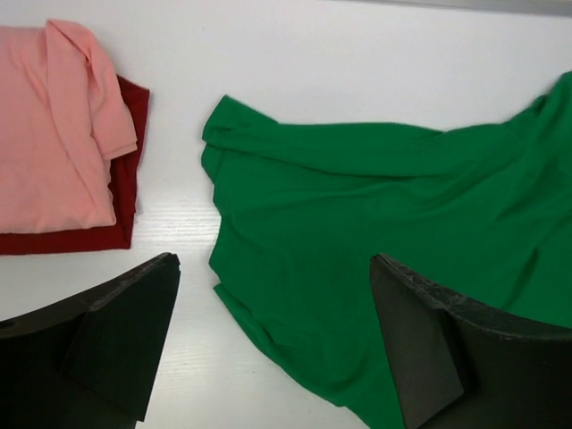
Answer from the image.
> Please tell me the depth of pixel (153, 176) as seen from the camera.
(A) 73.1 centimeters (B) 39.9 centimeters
(B)
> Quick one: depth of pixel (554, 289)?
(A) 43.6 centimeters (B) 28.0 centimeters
(A)
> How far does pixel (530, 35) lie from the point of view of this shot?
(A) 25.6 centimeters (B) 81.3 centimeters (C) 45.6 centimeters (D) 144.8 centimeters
(C)
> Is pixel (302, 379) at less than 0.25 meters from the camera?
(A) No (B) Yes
(A)
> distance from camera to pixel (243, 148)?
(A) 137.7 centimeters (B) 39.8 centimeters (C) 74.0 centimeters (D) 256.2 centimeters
(B)
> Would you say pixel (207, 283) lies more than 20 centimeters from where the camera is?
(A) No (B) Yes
(B)
